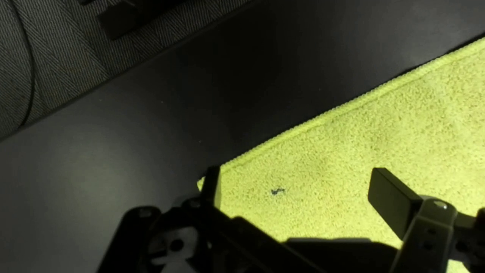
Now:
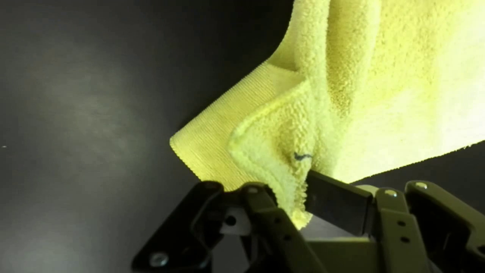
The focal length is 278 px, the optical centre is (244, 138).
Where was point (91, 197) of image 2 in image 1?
out of view
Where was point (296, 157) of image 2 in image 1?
moved
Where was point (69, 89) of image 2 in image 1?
out of view
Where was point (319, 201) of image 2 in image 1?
on the gripper
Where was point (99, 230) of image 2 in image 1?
out of view
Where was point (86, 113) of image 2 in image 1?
out of view
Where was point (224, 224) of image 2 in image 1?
on the gripper
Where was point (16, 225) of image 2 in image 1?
out of view
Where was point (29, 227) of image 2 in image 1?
out of view
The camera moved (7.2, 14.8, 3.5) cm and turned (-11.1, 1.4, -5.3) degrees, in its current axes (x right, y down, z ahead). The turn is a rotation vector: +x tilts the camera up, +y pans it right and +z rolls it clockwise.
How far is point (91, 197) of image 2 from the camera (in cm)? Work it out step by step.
Match in image 1: out of view, so can't triangulate
Depth ≈ 26.5 cm
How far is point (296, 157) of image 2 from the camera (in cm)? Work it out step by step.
Match in image 1: it moved, so can't triangulate
Depth ≈ 15.9 cm
